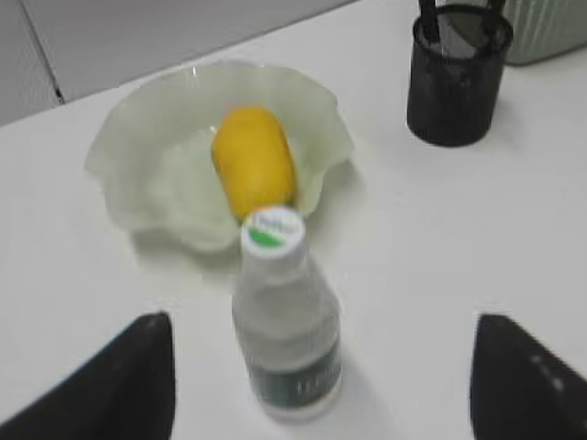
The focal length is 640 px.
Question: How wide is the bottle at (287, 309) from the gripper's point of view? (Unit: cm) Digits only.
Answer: 5.6

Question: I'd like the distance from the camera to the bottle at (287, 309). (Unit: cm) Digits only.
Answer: 32.1

